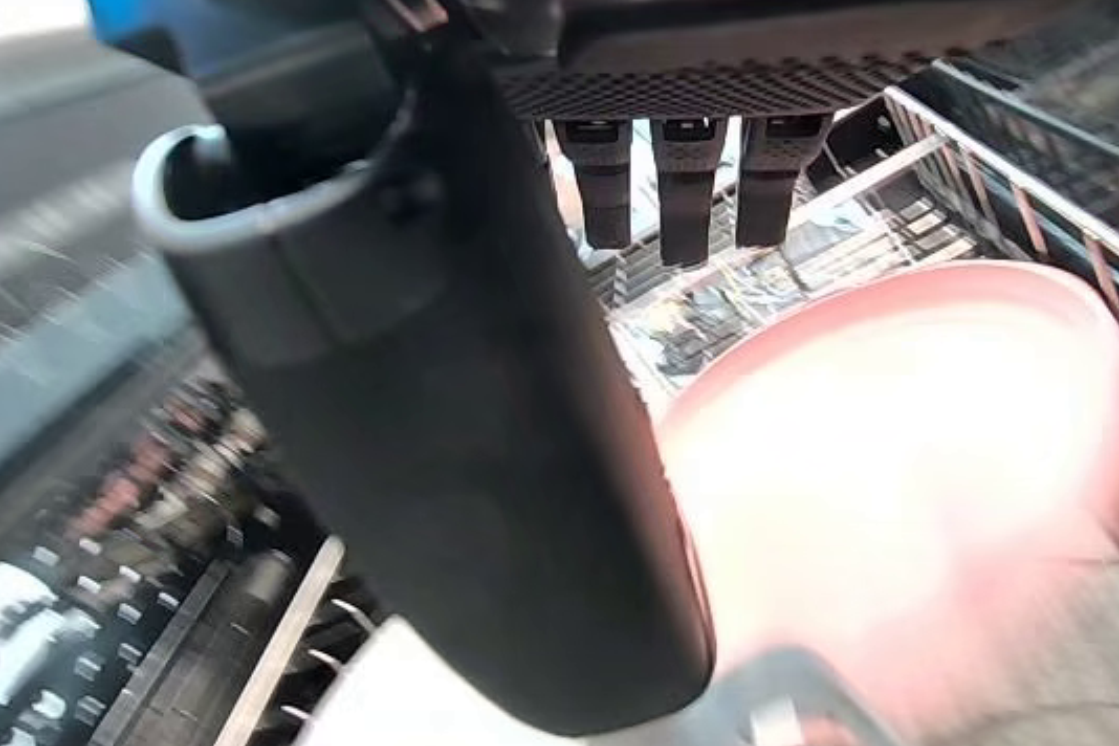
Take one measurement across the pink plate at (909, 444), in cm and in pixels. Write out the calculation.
True size ≈ 14.6 cm
Edge pixels: (866, 288), (980, 702)
Size in the image = √((980 − 866)² + (702 − 288)²) = 429 px
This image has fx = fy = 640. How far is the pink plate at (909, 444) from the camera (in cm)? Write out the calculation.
Depth = focal length × true size / size in the image = 640 × 14.6 / 429 = 21.8 cm
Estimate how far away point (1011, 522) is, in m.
0.180
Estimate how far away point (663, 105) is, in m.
0.084
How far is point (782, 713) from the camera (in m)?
0.148
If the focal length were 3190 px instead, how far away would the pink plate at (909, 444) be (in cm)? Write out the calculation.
Depth = focal length × true size / size in the image = 3190 × 14.6 / 429 = 108.6 cm
